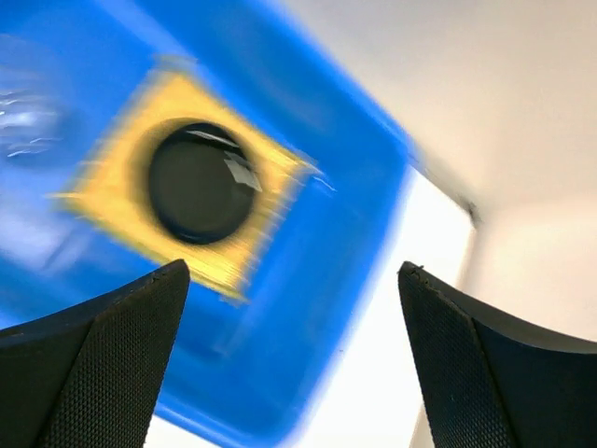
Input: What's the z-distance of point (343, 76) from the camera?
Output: approximately 400 mm
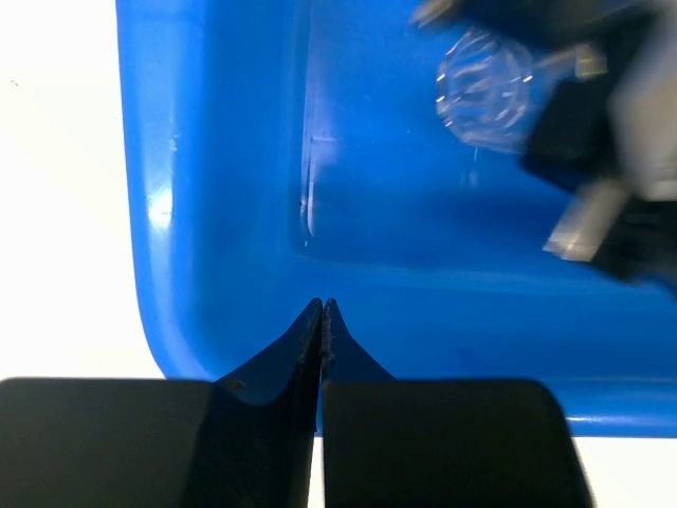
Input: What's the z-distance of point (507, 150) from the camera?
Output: approximately 271 mm
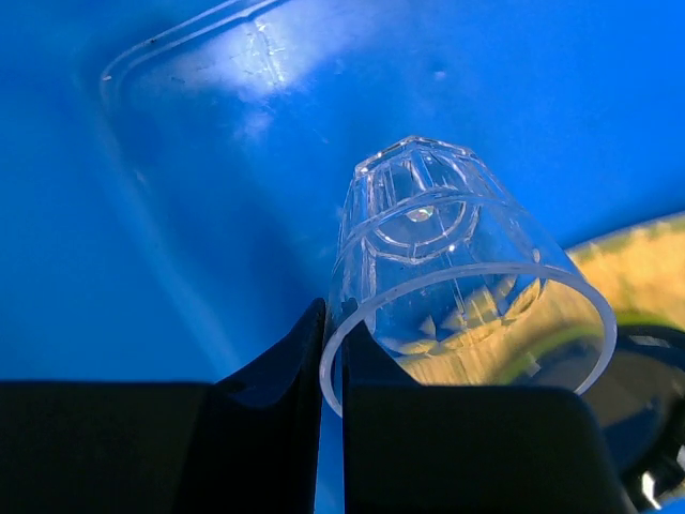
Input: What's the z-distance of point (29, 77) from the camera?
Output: approximately 171 mm
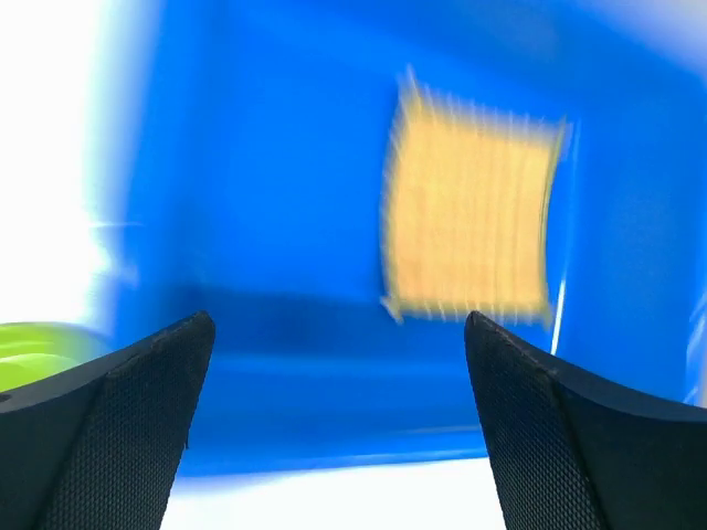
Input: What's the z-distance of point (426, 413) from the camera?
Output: approximately 464 mm
